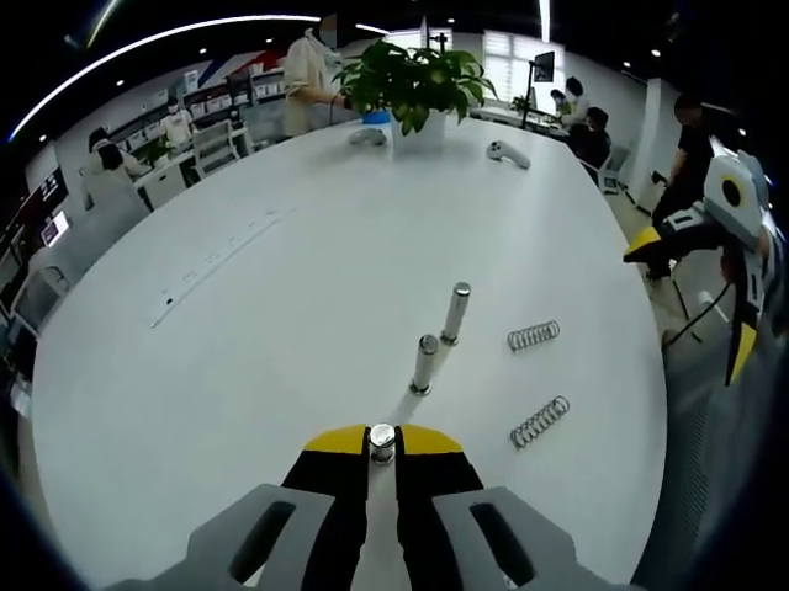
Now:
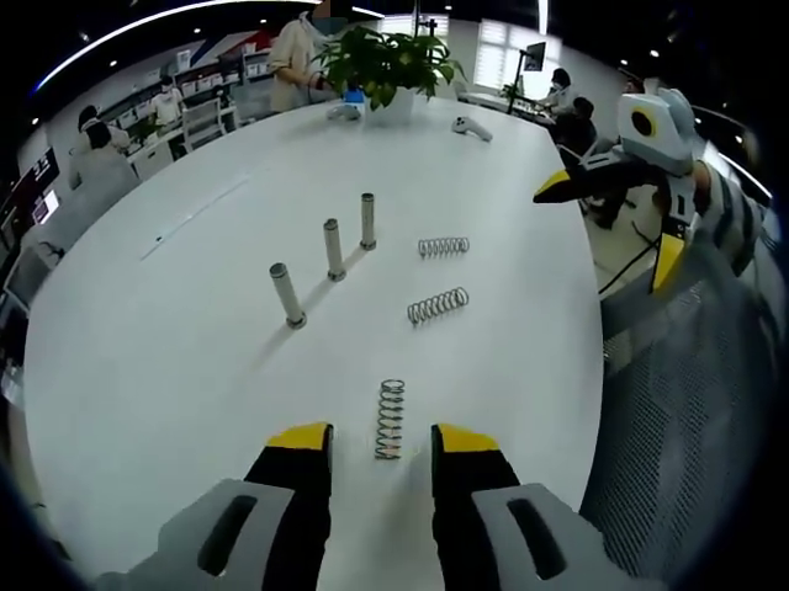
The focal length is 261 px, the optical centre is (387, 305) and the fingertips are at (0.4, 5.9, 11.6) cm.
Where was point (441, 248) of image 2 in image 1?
[533, 338]
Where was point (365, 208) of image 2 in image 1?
[457, 301]
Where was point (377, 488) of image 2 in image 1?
out of view
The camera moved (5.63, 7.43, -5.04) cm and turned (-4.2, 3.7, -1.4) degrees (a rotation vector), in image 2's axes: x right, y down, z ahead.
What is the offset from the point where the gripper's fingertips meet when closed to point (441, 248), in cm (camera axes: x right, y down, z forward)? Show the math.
In image 1: (533, 338)
Lens distortion: too large to triangulate
Estimated depth ≈ 25.7 cm
Right of the camera ≈ 5.5 cm
Down from the camera ≈ -5.9 cm
Offset = (right, down, depth) − fingertips = (5.5, -5.9, 25.7) − (0.4, 5.9, 11.6) = (5.1, -11.8, 14.1) cm
Between the fingers? no
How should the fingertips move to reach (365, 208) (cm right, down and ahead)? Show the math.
In image 1: (457, 301)
Lens distortion: small
With the camera's turn undone = (457, 301) rotated by (4.2, -3.7, 1.4) degrees = (440, 283)
Shift in x = 440 − 365 = 75 px
Pixels from centre = 440 − 387 = 53 px
Depth = (focal length × move right − pixels from centre × move ahead) / shift = (261 × 5.63 − 53 × (-5.04)) / 75 = (1469.43 − (-267.12)) / 75 = 1736.55 / 75 = 23.2 cm
Right of the camera ≈ -2.1 cm
Down from the camera ≈ -9.1 cm
Offset = (right, down, depth) − fingertips = (-2.1, -9.1, 23.2) − (0.4, 5.9, 11.6) = (-2.5, -15.0, 11.6) cm
Between the fingers? no
